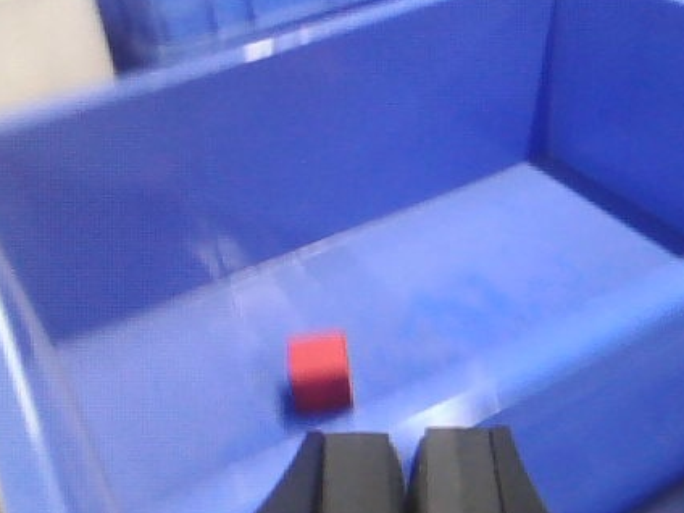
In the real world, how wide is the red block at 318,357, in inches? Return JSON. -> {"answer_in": 1.3}
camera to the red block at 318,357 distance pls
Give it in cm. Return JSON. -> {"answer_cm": 45.8}
